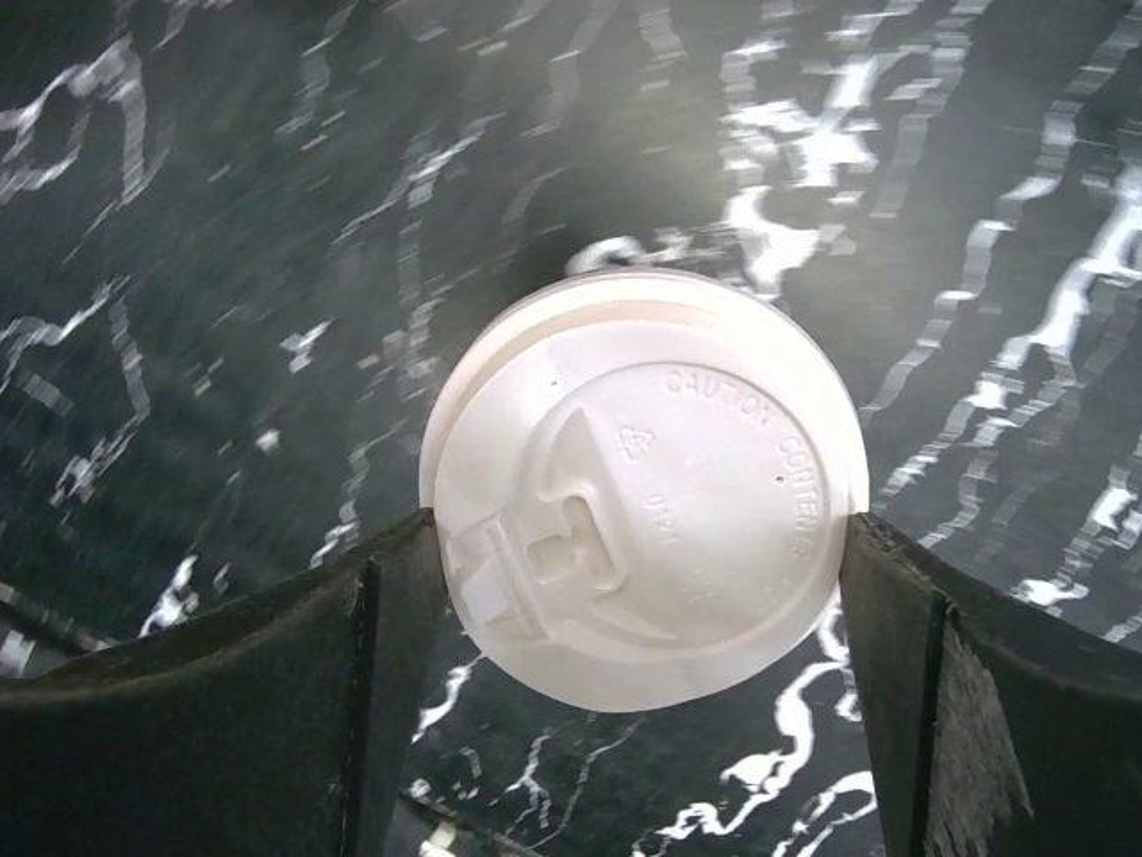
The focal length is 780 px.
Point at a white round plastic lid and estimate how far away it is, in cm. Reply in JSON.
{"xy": [646, 481], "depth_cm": 13.4}
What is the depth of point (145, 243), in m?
0.230
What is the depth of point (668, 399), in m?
0.130
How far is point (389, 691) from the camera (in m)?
0.108
